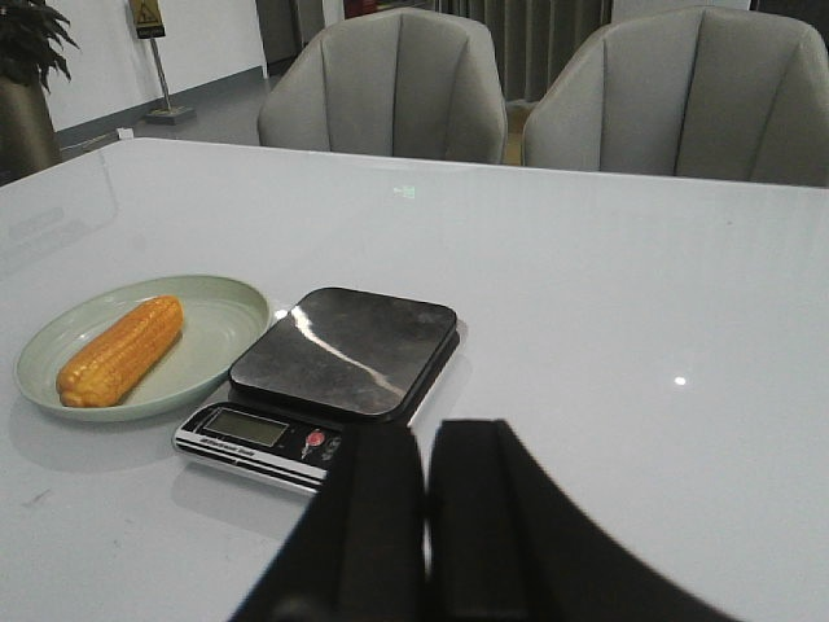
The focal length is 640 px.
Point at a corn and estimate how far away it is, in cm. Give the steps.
Pixel: (96, 379)
Opposite edges: (103, 334), (144, 375)
Size in pixels = √((144 - 103)² + (375 - 334)²) = 58 px
Actual size ≈ 4.4 cm
Distance from the camera = focal length · actual size / size in pixels = 640 · 4.4 / 58 = 48.6 cm
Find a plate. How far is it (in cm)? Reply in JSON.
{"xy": [226, 311], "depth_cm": 58.2}
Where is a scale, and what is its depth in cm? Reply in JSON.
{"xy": [352, 357], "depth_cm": 46.3}
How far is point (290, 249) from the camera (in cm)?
72.0
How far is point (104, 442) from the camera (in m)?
0.46
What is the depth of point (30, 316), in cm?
62.2
